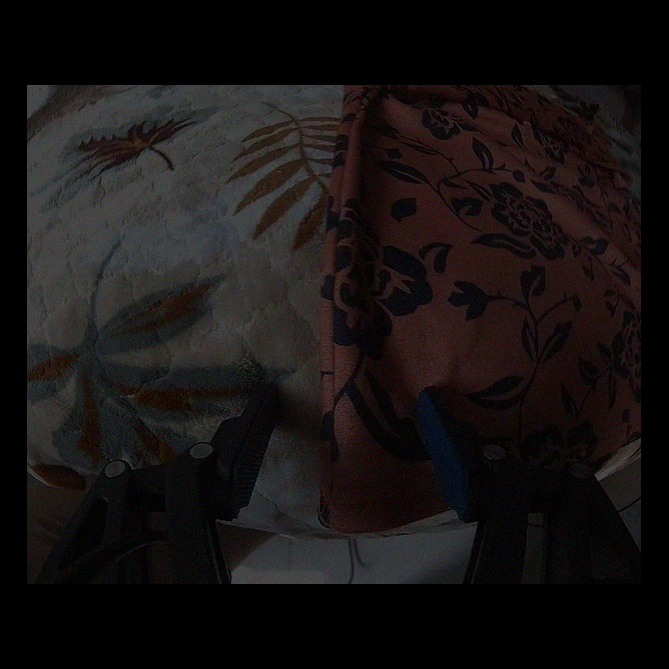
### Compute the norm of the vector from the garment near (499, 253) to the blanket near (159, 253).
0.183 m

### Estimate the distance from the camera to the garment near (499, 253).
0.152 m

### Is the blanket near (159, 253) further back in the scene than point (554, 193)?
no

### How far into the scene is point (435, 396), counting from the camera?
0.110 m

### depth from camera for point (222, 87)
0.208 m

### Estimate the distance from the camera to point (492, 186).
0.185 m

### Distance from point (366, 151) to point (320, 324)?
0.123 m

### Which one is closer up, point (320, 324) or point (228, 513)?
point (228, 513)

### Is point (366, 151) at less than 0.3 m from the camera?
yes

